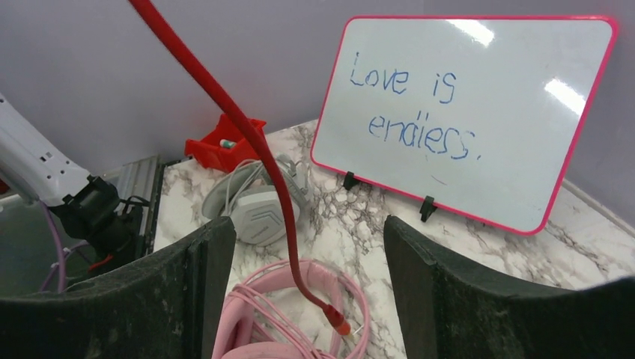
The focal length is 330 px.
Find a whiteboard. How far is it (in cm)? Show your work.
Position in the image: (457, 101)
Edge pixels: (338, 52), (579, 131)
Apparent span = √((579 − 338)² + (131 − 52)²) = 254 px
Actual span ≈ 41.8 cm
Depth = focal length × actual span ÷ apparent span = 330 × 41.8 ÷ 254 = 54.3 cm
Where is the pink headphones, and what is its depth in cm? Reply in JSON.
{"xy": [241, 330], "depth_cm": 38.7}
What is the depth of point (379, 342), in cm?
40.5
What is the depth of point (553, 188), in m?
0.429
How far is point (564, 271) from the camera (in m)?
0.429
